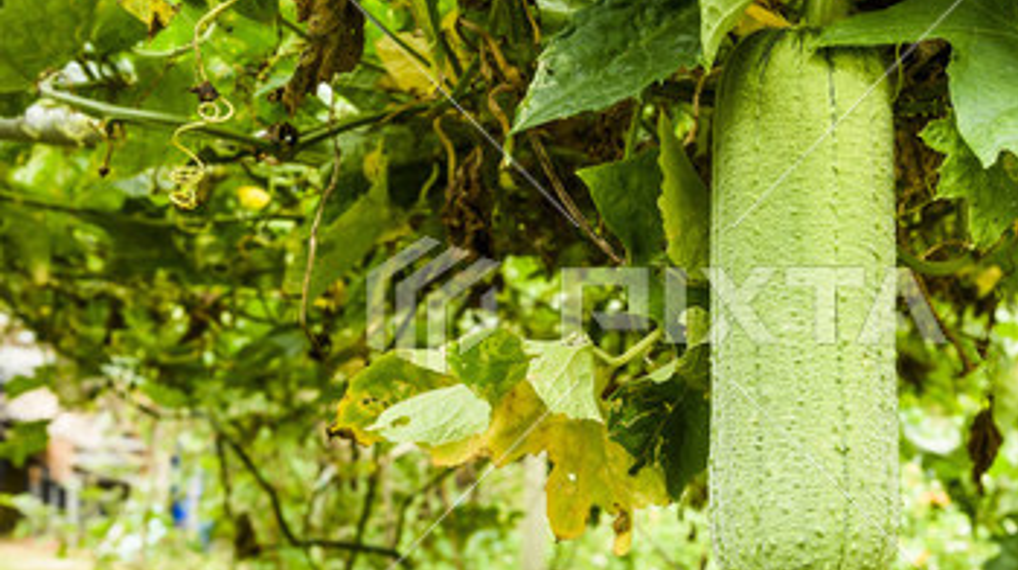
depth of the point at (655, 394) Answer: about 0.937 meters
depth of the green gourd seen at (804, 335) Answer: about 0.793 meters
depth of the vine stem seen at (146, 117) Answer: about 1.151 meters
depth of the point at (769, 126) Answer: about 0.815 meters
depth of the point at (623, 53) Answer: about 0.844 meters
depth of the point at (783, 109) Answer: about 0.813 meters
